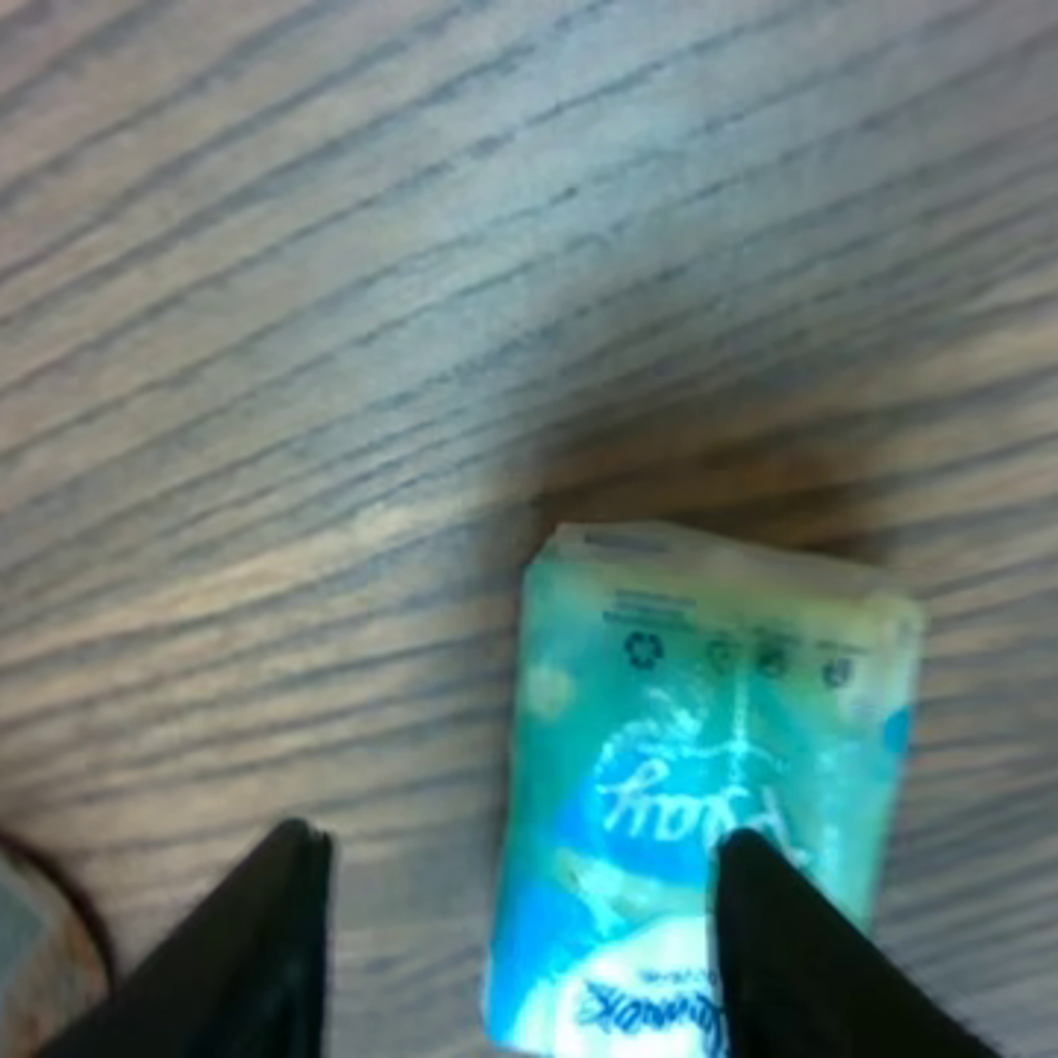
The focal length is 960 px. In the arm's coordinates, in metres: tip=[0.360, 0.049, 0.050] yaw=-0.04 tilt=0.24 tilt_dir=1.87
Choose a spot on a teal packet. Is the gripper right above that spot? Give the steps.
Teal packet: at (721, 650)
Spot straight below the gripper: (561, 775)
Offset right in the picture ≈ 0.019 m
Offset up in the picture ≈ 0.016 m
Picture right, in the arm's axes = (cos(yaw), sin(yaw)) = (cos(-0.04), sin(-0.04)) = (0.999, -0.040)
Picture up, in the arm's axes = (-sin(yaw), cos(yaw)) = (0.040, 0.999)
Move = offset right * picture right + offset up * picture up = 0.019 * (0.999, -0.040) + 0.016 * (0.040, 0.999) = (0.020, 0.015) m
New position = tip + move = (0.360, 0.049) + (0.020, 0.015) = (0.380, 0.064) m
Distance to move = sqrt(0.020^2 + 0.015^2) = 0.025 m
Lined up (within 0.02 m)? 0.025 >= 0.02, so no
